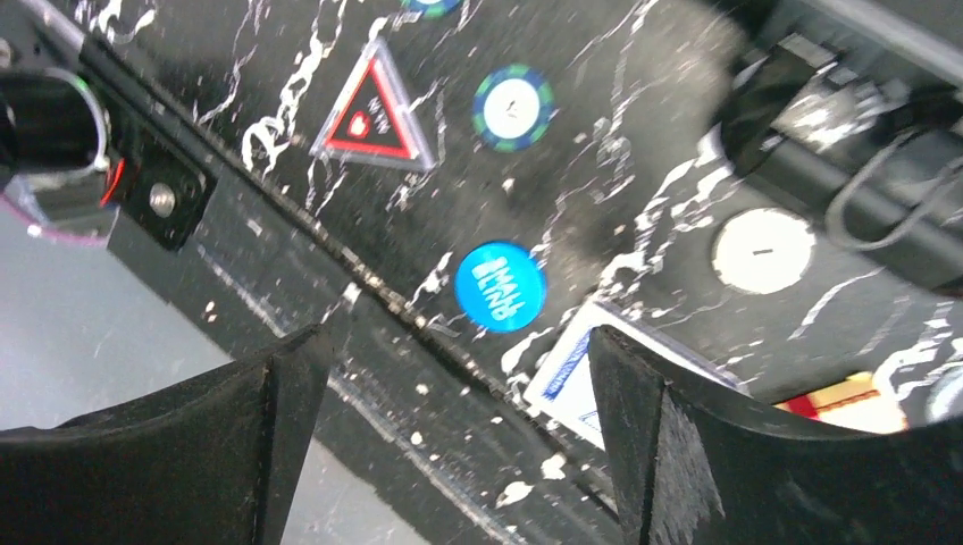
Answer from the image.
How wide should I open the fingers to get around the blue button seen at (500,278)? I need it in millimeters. 50
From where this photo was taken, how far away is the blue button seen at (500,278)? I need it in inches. 10.6
